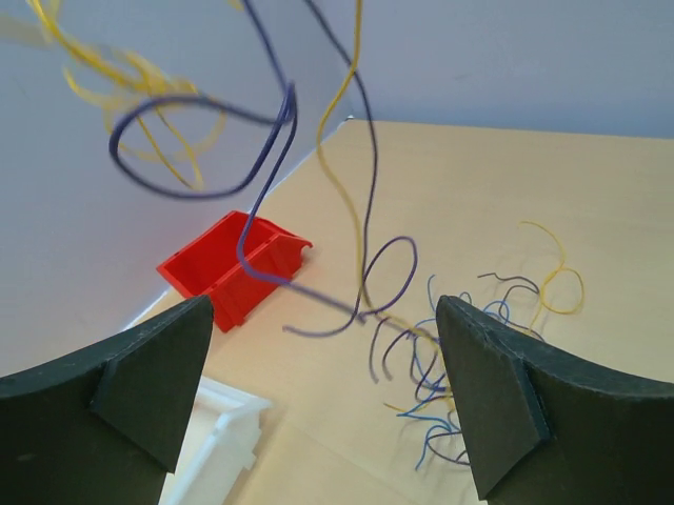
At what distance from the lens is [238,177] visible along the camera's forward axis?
0.724m

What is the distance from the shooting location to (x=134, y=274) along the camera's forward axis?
2.014ft

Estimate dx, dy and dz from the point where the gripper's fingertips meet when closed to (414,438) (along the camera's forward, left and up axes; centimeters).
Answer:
(24.0, -7.6, -15.4)

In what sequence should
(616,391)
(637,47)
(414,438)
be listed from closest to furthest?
(616,391) → (414,438) → (637,47)

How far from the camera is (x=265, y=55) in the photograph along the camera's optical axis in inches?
27.94

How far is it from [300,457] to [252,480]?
52 millimetres

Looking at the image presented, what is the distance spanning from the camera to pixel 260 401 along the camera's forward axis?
0.422 meters

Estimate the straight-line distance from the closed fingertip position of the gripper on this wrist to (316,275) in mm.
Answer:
437

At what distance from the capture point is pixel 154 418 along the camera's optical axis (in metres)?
0.105

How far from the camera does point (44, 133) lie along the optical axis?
0.486m

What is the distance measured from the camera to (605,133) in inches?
25.88

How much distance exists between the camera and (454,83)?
748 millimetres

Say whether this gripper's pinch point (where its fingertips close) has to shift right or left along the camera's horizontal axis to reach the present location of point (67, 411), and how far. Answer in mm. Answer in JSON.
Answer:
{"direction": "left", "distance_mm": 42}

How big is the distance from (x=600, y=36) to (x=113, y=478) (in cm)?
74.3

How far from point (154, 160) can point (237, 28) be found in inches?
10.03

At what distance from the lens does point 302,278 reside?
1.929 ft

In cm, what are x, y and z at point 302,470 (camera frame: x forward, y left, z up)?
(39.5, 3.6, -20.5)

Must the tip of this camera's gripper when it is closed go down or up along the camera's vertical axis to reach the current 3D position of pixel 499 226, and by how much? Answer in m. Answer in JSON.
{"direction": "up", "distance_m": 0.059}

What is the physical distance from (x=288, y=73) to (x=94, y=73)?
13.49 inches

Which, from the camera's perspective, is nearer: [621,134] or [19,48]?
[19,48]

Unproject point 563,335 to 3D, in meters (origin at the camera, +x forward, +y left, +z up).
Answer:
(0.420, -0.230, -0.079)

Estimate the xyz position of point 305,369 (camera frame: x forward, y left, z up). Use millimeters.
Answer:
(478, 39, -129)

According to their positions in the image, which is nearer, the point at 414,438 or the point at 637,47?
the point at 414,438

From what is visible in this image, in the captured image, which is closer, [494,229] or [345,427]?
[345,427]

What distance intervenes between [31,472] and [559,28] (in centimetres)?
75.2

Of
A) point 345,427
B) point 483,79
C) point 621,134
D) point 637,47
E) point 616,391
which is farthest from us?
point 483,79

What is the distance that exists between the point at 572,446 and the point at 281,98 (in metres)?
0.786
